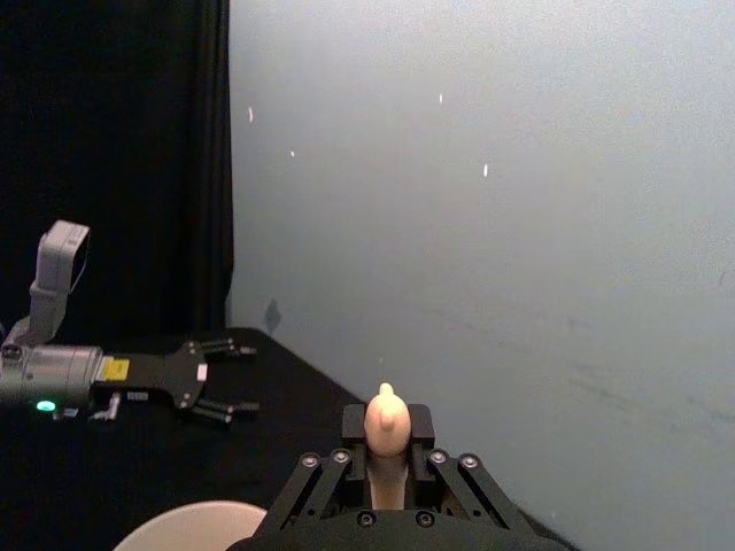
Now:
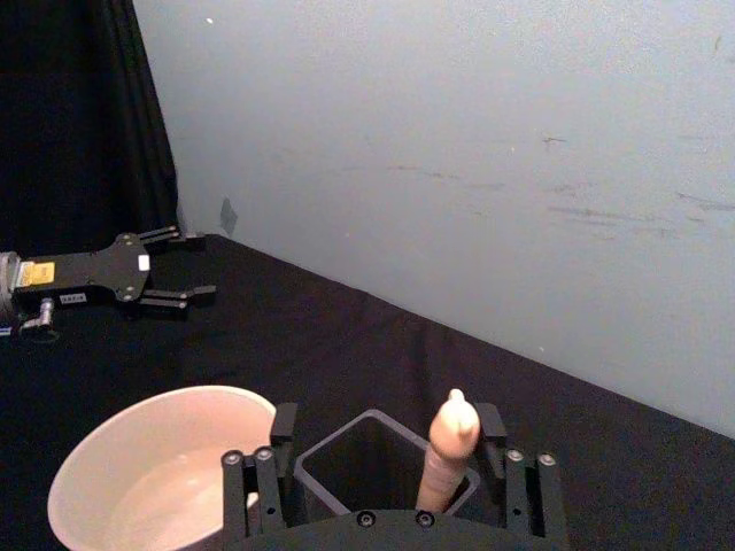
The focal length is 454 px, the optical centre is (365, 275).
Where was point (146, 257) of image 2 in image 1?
[204, 367]
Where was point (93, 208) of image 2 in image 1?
[154, 286]
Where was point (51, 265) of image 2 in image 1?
[126, 363]
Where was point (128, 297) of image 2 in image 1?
[183, 404]
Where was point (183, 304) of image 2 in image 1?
[228, 418]
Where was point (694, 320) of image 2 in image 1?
[705, 524]
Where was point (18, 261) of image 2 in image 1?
[101, 355]
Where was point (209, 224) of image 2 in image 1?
[253, 317]
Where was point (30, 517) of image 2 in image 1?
out of view
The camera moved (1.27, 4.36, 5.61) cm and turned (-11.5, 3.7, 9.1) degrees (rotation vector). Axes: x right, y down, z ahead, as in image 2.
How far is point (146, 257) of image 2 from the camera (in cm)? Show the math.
In image 1: (204, 367)
Lens distortion: small
Corrected for the turn = (204, 367) rotated by (11.5, -3.7, -9.1) degrees = (184, 303)
Shift in y = 303 - 257 = 46 px
Pixels from centre = 303 - 275 = 28 px
Depth = (focal length · move down - pixels from centre · move ahead) / shift = (454 · 4.36 - 28 · 5.61) / 46 = (1979.44 - 157.08) / 46 = 1822.36 / 46 = 39.6 cm
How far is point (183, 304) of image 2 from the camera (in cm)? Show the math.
In image 1: (228, 418)
Lens distortion: small
Corrected for the turn = (228, 418) rotated by (11.5, -3.7, -9.1) degrees = (219, 346)
Shift in y = 346 - 304 = 42 px
Pixels from centre = 346 - 275 = 71 px
Depth = (focal length · move down - pixels from centre · move ahead) / shift = (454 · 4.36 - 71 · 5.61) / 42 = (1979.44 - 398.31) / 42 = 1581.13 / 42 = 37.6 cm
